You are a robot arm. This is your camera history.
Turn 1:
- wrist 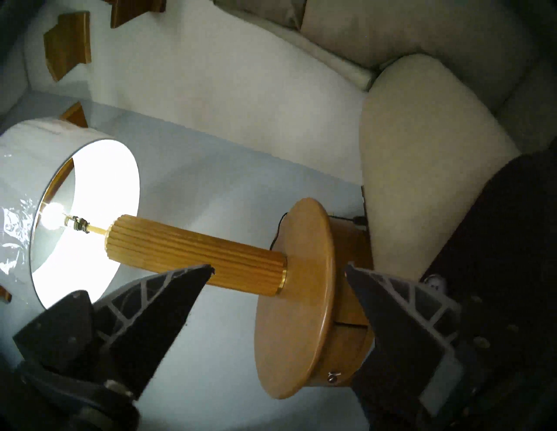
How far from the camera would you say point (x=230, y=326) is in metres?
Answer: around 0.775 m
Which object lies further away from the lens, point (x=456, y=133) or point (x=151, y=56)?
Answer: point (x=151, y=56)
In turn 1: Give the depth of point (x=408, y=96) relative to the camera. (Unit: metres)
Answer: around 0.233 m
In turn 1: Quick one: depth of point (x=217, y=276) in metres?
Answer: around 0.485 m
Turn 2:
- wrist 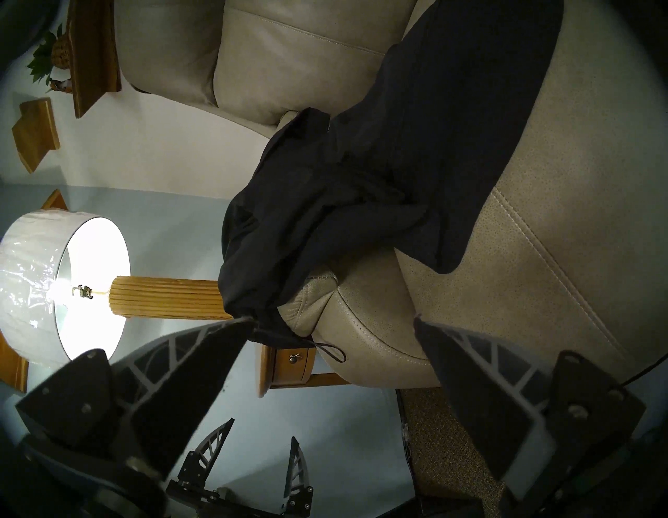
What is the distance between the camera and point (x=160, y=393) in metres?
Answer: around 0.060 m
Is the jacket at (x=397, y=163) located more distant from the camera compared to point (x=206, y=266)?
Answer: no
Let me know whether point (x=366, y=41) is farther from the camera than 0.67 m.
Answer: no
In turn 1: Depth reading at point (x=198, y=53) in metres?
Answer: around 0.835 m
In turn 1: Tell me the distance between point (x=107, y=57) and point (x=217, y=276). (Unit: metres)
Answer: around 1.221 m
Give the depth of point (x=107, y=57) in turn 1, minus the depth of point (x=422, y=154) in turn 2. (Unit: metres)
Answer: 0.617 m
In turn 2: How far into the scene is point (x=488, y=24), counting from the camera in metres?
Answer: around 0.144 m
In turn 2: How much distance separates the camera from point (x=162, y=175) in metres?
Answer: around 1.282 m
